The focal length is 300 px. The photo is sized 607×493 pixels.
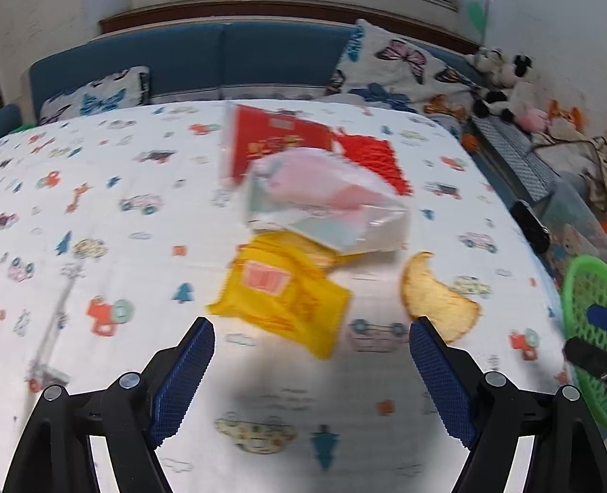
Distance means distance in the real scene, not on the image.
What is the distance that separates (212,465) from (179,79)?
4.175 feet

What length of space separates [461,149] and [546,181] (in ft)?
2.06

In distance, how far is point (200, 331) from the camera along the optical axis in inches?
4.02

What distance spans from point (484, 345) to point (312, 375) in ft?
0.50

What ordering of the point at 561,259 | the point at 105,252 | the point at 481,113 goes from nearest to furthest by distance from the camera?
the point at 105,252, the point at 561,259, the point at 481,113

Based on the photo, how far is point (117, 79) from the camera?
0.89 meters

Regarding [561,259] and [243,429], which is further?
[561,259]

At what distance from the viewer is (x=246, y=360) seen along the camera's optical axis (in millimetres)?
194

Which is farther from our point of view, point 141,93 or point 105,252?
point 141,93

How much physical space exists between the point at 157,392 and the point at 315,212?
0.17 meters

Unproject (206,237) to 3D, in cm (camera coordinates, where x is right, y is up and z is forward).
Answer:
(-8.8, 0.8, 25.9)

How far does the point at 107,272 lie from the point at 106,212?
83mm

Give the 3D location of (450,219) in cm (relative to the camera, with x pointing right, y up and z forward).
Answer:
(17.0, 3.1, 31.3)

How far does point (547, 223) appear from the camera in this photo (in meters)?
0.69

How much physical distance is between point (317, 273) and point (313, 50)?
1079 millimetres

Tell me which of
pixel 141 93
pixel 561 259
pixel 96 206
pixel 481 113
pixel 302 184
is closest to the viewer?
pixel 302 184

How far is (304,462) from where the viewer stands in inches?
5.99

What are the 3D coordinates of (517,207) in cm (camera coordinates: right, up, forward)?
(68.6, 12.2, 76.2)

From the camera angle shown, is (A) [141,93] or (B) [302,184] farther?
(A) [141,93]

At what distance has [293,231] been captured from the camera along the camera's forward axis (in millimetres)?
226

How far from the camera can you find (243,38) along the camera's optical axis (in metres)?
0.92

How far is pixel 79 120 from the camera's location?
1.298 ft

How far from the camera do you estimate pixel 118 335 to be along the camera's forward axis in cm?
19.0
